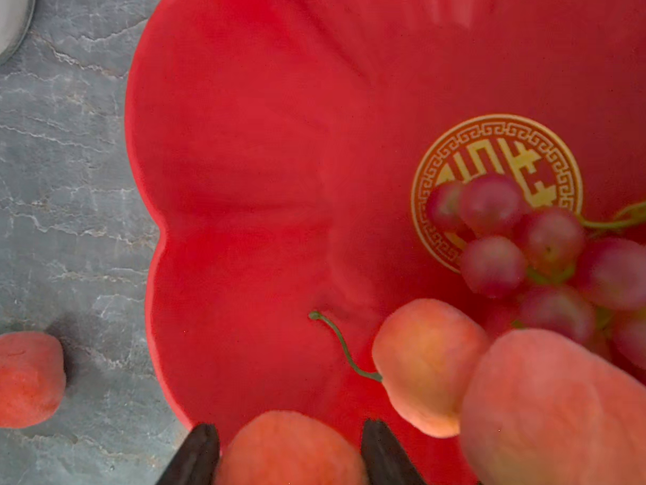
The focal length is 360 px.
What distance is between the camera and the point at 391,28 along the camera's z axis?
14.1 cm

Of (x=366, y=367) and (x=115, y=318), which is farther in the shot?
(x=115, y=318)

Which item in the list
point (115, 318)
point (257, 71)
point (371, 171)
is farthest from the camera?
point (115, 318)

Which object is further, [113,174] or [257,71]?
[113,174]

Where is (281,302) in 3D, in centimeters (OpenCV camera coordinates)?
(-1.8, 2.3, 14.5)

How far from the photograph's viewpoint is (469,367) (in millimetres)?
115

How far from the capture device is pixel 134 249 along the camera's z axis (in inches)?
6.75

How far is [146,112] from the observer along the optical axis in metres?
0.114

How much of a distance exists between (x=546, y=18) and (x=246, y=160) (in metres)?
0.121

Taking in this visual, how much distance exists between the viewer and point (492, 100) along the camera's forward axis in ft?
0.470

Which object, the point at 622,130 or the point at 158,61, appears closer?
the point at 158,61

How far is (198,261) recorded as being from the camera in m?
0.125

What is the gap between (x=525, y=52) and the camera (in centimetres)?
14.1

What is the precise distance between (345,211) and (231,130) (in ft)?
0.185

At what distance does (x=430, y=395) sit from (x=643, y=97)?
124 millimetres

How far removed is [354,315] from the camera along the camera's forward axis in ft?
0.507

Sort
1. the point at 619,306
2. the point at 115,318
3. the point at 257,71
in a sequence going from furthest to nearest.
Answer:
1. the point at 115,318
2. the point at 257,71
3. the point at 619,306

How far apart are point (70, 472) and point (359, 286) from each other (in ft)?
0.617

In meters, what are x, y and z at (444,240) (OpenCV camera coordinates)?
(0.048, -0.001, 0.149)

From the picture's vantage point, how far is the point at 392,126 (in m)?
0.149

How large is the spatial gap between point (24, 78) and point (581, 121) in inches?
10.16

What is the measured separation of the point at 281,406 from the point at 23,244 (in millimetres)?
167

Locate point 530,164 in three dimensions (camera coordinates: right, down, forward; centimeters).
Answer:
(7.8, -2.8, 14.3)
